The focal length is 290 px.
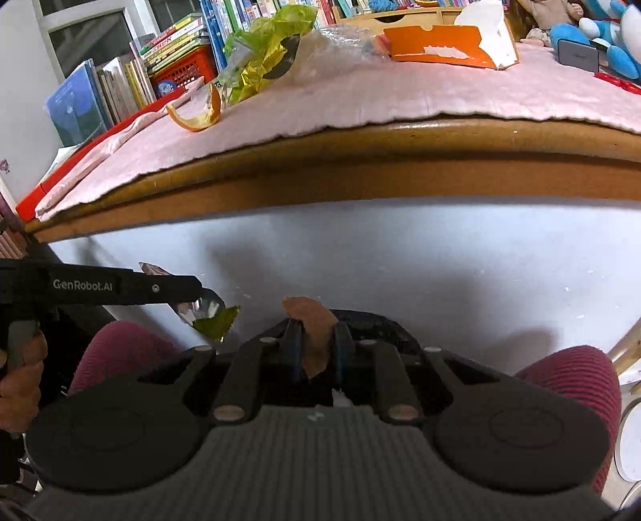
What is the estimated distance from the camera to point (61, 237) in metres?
0.464

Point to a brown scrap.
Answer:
[315, 332]

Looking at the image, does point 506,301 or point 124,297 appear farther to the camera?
point 506,301

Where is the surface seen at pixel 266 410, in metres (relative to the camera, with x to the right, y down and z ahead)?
(-0.011, 0.033, 0.057)

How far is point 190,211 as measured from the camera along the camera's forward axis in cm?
30.3

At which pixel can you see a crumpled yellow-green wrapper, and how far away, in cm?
(264, 52), 27.4 cm

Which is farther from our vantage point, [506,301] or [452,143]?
[506,301]

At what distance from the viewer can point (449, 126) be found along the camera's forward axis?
0.521ft

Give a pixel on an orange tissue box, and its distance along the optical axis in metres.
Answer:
(436, 43), 0.243 metres

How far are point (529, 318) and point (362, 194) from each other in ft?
0.949

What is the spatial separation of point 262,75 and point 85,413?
14.16 inches

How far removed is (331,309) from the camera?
401 millimetres

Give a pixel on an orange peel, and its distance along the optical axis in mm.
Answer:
[199, 124], 289 mm

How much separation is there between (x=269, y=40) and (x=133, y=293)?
0.951 ft

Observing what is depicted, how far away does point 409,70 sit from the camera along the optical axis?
25.6 centimetres

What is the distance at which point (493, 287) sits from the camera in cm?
29.8

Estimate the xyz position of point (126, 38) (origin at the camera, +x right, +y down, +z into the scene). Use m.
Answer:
(-0.749, -0.852, 0.753)

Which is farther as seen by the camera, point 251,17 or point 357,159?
point 251,17

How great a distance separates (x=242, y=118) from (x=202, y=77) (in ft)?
2.090

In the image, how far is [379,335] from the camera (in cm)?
37.5

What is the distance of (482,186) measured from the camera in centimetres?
19.5
